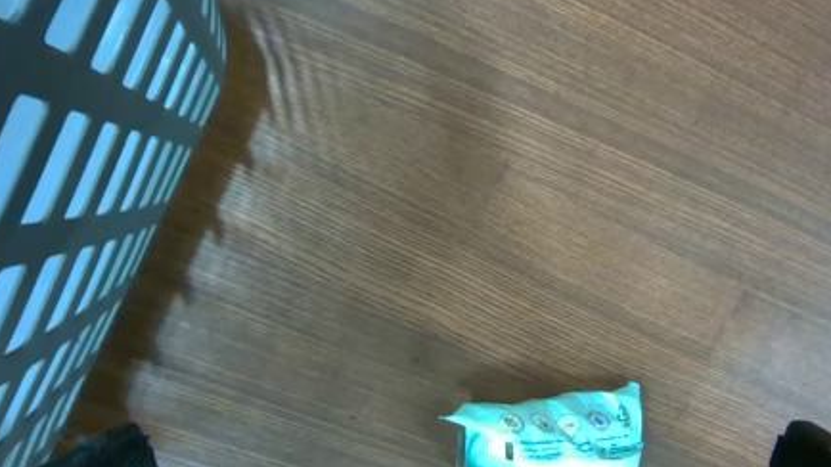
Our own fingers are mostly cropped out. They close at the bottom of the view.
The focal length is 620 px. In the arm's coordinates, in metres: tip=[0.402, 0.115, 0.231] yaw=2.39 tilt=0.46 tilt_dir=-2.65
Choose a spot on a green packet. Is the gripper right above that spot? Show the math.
Green packet: pixel (548, 458)
Spot straight below the gripper: (392, 288)
Error right in the picture ≈ 0.078 m
Error up in the picture ≈ -0.083 m
Picture right, in the arm's axes = (cos(yaw), sin(yaw)) = (cos(2.39), sin(2.39)) = (-0.731, 0.683)
Picture up, in the arm's axes = (-sin(yaw), cos(yaw)) = (-0.683, -0.731)
Move = error right × picture right + error up × picture up = 0.078 × (-0.731, 0.683) + (-0.083) × (-0.683, -0.731) = (0.000, 0.114) m
Target = tip + move = (0.402, 0.115) + (0.000, 0.114) = (0.402, 0.229) m
Distance to move = √(0.000² + 0.114²) = 0.114 m
Lined up (within 0.02 m)? 0.114 ≥ 0.02, so no
